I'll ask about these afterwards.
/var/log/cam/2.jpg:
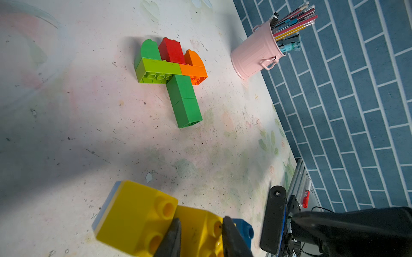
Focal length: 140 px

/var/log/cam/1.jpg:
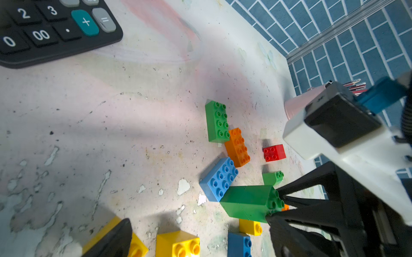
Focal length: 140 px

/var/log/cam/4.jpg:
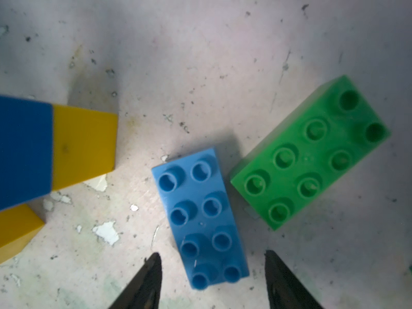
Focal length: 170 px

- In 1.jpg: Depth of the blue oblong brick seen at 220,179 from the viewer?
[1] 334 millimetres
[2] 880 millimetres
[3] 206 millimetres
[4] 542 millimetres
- [3]
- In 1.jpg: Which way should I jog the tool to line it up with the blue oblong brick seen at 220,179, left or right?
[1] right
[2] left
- [1]
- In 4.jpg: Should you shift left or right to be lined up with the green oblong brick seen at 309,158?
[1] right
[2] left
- [1]
